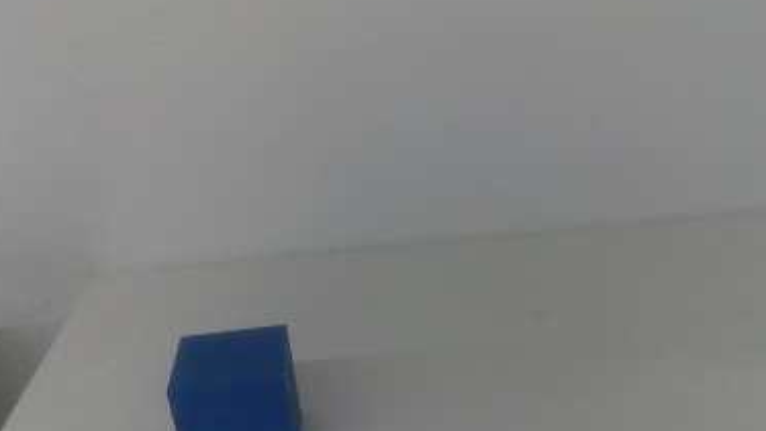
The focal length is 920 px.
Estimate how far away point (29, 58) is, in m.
0.578
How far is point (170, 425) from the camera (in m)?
0.466
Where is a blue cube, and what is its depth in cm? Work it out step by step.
Position in the image: (235, 407)
Endpoints: (172, 413), (298, 396)
Size in pixels = sqrt((298 - 172)**2 + (413 - 396)**2) = 127 px
True size ~ 5.4 cm
Distance = focal length * true size / size in pixels = 920 * 5.4 / 127 = 39.1 cm
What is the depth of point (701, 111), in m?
0.607
